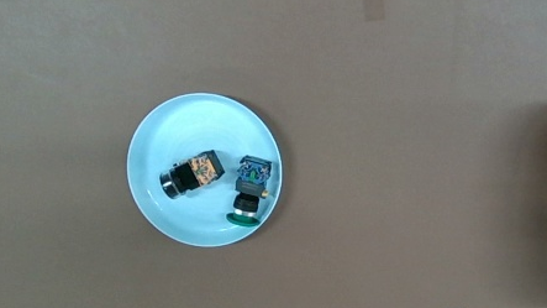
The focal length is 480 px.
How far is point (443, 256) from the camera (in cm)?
58.7
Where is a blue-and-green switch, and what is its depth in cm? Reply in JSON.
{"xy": [251, 189], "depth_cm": 55.4}
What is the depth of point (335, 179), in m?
0.58
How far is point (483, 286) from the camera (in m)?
0.59
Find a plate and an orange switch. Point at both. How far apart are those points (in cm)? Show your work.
Plate: pixel (183, 126), depth ~ 57.2 cm
Orange switch: pixel (192, 175), depth ~ 55.3 cm
Offset across the image ~ 5.9 cm
Depth offset = 57.2 - 55.3 = 1.9 cm
Total distance = sqrt(offset across the image**2 + depth offset**2) = sqrt(5.9**2 + 1.9**2) = 6.2 cm
